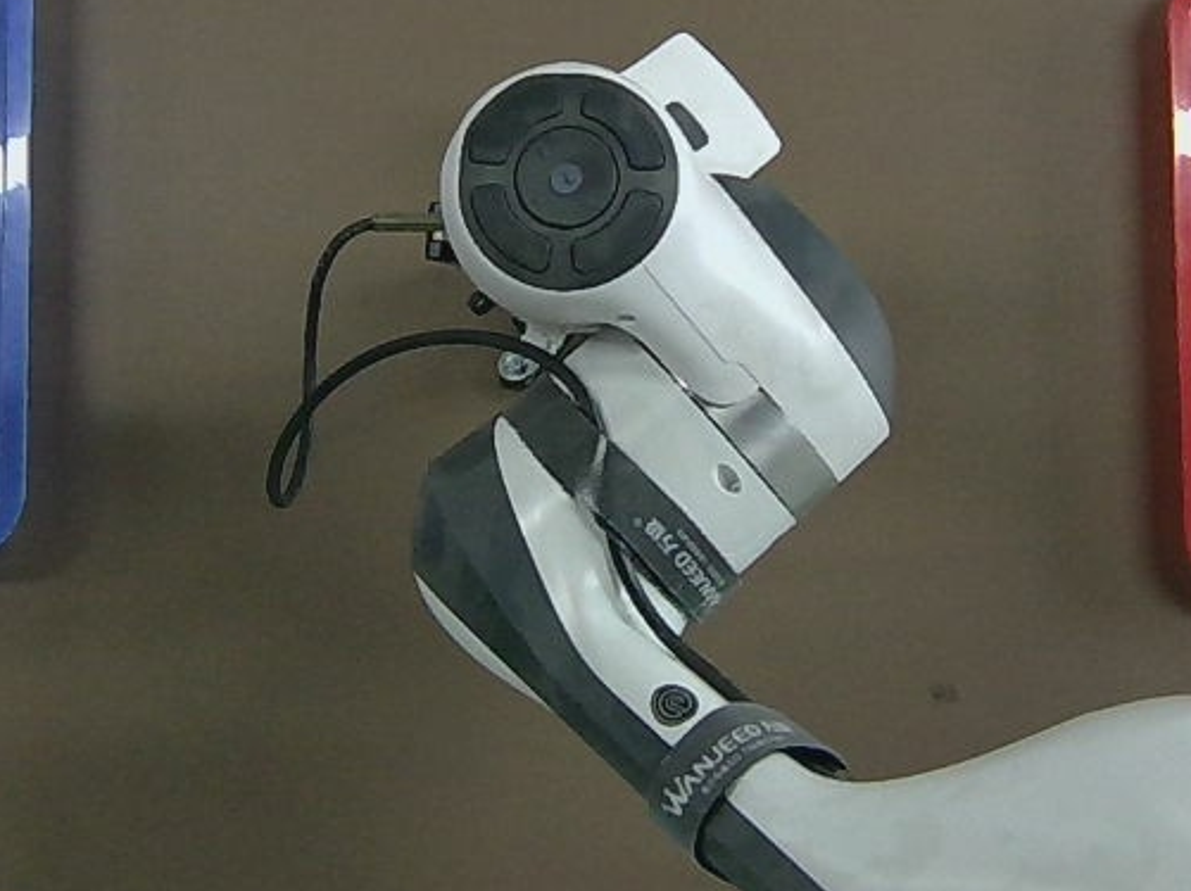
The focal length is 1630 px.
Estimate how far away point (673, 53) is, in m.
0.65
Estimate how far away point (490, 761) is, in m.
0.83
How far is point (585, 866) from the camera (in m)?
0.82
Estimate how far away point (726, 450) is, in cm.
52.5
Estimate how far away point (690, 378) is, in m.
0.52
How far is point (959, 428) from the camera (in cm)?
84.8
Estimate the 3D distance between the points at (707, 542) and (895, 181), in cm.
38.4
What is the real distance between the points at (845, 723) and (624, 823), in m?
0.12
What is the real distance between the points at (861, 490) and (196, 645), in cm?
35.4
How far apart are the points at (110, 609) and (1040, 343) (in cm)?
50.2
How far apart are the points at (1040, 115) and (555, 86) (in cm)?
44.1
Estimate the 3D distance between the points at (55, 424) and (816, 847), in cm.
54.2
